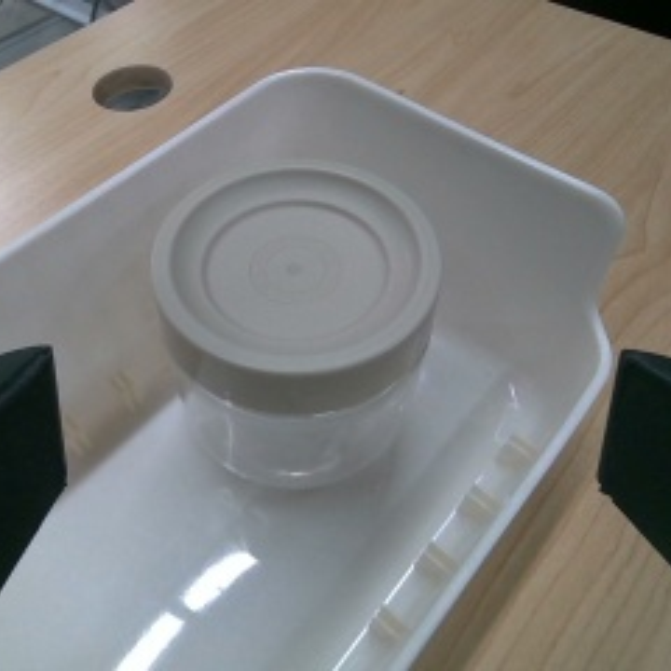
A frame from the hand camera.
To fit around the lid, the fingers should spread 0.073 metres.
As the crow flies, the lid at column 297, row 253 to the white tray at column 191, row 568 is 0.112 metres.
